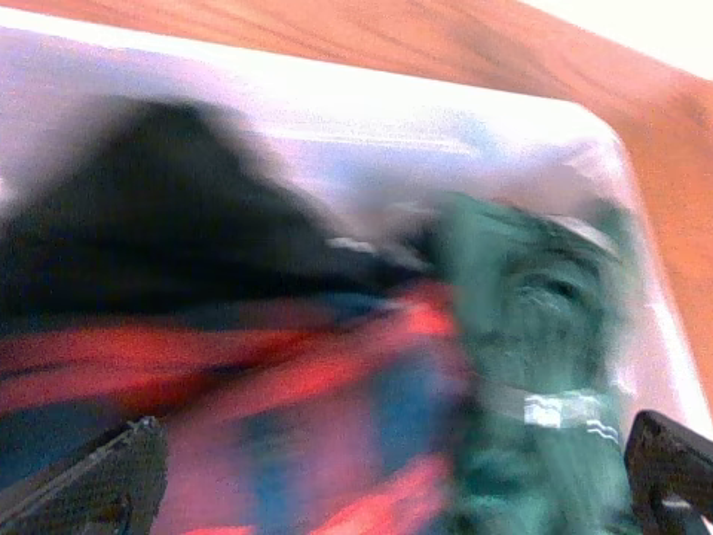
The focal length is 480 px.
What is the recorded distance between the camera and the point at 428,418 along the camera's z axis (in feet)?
0.662

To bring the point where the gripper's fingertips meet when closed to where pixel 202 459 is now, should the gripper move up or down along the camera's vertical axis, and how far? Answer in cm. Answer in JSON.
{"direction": "down", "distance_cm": 3.0}

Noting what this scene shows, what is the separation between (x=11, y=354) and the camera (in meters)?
0.159

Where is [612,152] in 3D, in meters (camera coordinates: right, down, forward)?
(0.174, -0.078, 0.315)

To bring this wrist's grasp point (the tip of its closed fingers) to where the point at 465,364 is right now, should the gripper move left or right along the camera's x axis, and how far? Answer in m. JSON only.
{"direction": "right", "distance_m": 0.045}

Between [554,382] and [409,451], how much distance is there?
0.254 feet

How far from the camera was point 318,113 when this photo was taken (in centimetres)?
25.5

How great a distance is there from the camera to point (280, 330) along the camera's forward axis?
0.625ft

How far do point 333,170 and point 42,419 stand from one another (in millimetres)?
206

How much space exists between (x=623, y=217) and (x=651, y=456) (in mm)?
264

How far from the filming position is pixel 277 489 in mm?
170

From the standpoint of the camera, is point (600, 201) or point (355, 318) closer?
point (355, 318)

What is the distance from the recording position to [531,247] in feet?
0.754

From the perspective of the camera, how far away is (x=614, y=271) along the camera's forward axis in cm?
29.5

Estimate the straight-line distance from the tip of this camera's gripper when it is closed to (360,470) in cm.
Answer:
9.8

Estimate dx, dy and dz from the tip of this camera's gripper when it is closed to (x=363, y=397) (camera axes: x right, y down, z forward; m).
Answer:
(-0.002, 0.018, 0.097)

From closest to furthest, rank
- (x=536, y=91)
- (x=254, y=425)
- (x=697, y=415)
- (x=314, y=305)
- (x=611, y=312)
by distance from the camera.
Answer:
1. (x=254, y=425)
2. (x=314, y=305)
3. (x=611, y=312)
4. (x=697, y=415)
5. (x=536, y=91)

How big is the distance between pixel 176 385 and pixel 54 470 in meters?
0.099

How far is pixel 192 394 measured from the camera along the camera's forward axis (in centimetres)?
16.9

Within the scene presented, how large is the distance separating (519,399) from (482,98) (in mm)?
174

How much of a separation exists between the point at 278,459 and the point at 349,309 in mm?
65

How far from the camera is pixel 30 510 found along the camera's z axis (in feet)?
0.209

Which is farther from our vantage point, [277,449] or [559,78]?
[559,78]

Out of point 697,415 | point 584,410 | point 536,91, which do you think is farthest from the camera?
point 536,91

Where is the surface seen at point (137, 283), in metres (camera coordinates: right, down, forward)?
(-0.085, 0.006, 0.193)

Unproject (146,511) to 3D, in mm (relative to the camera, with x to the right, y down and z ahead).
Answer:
(-39, 46, 92)
